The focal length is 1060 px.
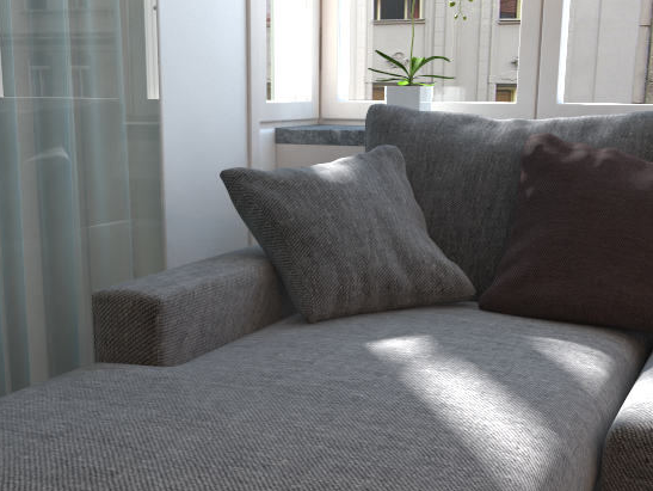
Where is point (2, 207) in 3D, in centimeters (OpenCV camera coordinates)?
(-63, -7, 207)

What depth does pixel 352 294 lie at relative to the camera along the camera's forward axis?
229cm

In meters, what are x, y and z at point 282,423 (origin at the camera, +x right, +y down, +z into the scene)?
(-0.07, 0.26, 1.55)

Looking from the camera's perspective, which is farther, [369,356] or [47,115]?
[47,115]

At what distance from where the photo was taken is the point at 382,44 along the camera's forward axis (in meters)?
63.1

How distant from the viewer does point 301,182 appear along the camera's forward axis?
241 cm

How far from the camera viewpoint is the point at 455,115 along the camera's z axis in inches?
107

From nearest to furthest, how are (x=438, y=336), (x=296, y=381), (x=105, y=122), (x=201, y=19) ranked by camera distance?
(x=296, y=381) → (x=438, y=336) → (x=105, y=122) → (x=201, y=19)

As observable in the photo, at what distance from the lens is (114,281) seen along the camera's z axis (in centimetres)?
243

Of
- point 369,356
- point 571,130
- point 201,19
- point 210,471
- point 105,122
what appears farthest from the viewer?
point 201,19

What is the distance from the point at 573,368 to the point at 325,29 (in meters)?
1.78

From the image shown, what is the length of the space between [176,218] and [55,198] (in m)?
0.49

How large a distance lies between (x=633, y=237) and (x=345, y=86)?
127ft

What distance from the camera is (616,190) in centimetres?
235

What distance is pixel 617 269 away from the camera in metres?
2.26

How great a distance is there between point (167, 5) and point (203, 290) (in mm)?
838

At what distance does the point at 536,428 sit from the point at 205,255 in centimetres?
141

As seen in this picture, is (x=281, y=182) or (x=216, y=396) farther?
(x=281, y=182)

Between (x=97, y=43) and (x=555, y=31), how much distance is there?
1407 mm

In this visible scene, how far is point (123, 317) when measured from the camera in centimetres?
196

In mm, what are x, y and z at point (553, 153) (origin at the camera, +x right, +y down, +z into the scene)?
(515, -205, 2456)

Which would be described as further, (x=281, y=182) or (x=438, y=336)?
(x=281, y=182)

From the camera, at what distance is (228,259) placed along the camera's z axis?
2.33 metres
